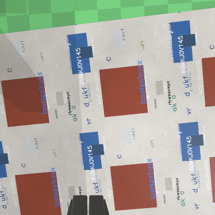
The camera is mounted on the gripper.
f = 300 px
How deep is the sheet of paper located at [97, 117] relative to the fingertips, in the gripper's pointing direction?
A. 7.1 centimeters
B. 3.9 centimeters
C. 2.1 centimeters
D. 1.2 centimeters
A
